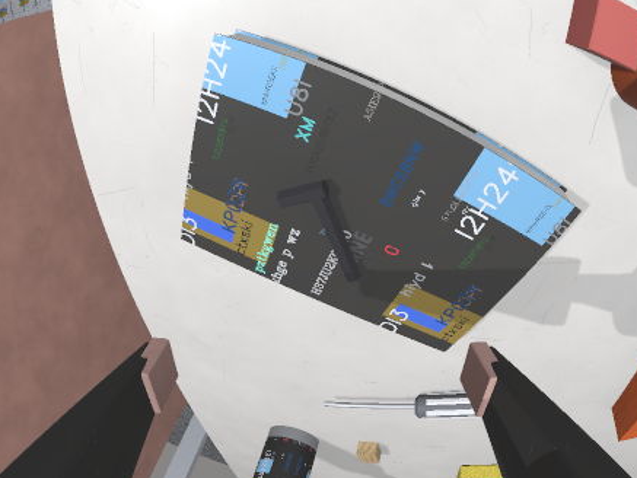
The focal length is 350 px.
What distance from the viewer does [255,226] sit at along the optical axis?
0.581 feet

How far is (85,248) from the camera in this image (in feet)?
1.62

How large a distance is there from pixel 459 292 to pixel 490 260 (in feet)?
0.08

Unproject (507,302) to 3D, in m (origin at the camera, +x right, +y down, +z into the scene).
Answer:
(0.116, 0.038, 0.192)

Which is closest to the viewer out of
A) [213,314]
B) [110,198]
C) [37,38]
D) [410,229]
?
[410,229]

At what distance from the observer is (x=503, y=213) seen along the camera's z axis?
0.14m

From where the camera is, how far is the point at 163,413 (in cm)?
78.5

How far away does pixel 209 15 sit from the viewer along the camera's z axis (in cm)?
13.6

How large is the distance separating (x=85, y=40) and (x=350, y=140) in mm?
169

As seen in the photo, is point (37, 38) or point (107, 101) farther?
point (37, 38)

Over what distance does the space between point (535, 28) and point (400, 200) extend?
97mm

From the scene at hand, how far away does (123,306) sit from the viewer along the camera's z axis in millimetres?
609

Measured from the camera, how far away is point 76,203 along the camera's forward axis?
1.506 ft

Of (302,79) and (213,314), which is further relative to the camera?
(213,314)

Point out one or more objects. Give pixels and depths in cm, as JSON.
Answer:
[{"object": "screwdriver", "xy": [426, 405], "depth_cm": 25.2}, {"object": "block", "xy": [607, 28], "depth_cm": 8.0}, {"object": "book", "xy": [385, 185], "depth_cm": 14.6}]

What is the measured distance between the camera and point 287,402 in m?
0.34

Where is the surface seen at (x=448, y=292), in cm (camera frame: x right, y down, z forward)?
(6.7, 2.7, 17.2)

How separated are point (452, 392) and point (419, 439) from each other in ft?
0.39
